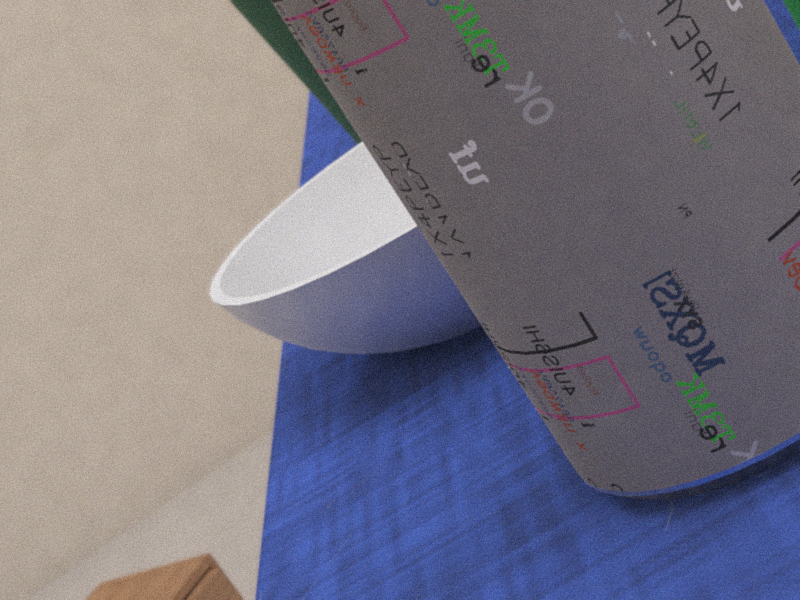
The point at 77,15 vs the point at 599,437: is the first one farther from the camera?
[A] Yes
[B] No

A

How much farther than the point at 658,161 is the point at 135,262 from the camera?
[A] 4.48 m
[B] 6.59 m
[C] 3.04 m

C

please estimate depth for the point at 289,187
[A] 2.13 m
[B] 5.20 m
[C] 3.33 m

C

What is the distance between the camera and the point at 144,293?
[A] 5.86 m
[B] 3.30 m

B

